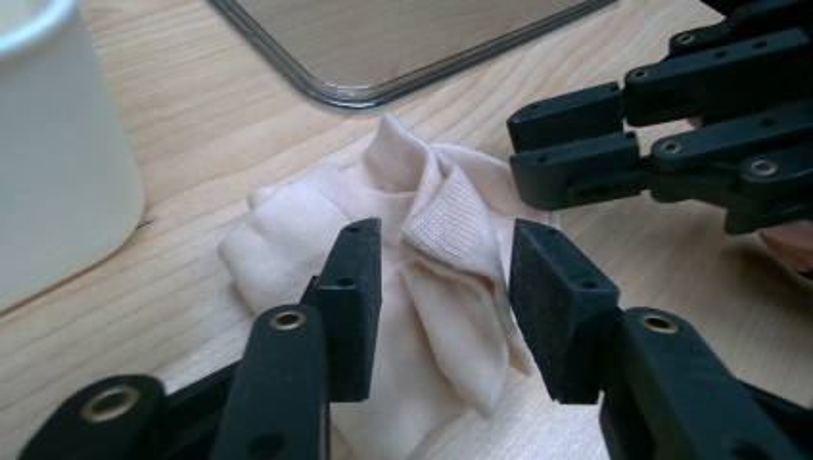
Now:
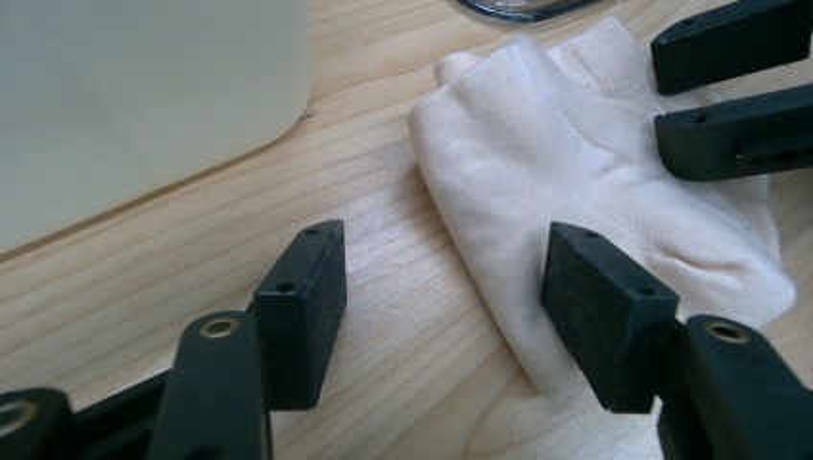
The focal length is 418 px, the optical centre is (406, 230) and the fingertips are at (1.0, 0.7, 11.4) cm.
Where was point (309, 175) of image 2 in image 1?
[148, 285]
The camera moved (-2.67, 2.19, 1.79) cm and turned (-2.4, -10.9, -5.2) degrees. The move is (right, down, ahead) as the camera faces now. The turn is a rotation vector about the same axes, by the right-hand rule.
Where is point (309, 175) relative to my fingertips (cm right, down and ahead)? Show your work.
In image 1: (148, 285)
Lens distortion: small
Without the rotation = (148, 285) rotated by (2.4, 10.9, 5.2) degrees = (245, 245)
Disparity in y = 245 - 175 = 70 px
Pixels from centre = 245 - 230 = 15 px
Depth = (focal length * move down - pixels from centre * move ahead) / disparity = (418 * 2.19 - 15 * 1.79) / 70 = (915.42 - 26.85) / 70 = 888.57 / 70 = 12.7 cm
Right of the camera = (x - centre x) * depth / focal length = (309 - 406) * 12.7 / 418 = -2.9 cm
Down from the camera = (y - centre y) * depth / focal length = (175 - 230) * 12.7 / 418 = -1.7 cm
From the fingertips = (right, down, depth) - fingertips = (-2.9, -1.7, 12.7) - (1.0, 0.7, 11.4) = (-3.9, -2.4, 1.3) cm
Is that point where the fingertips would close? no
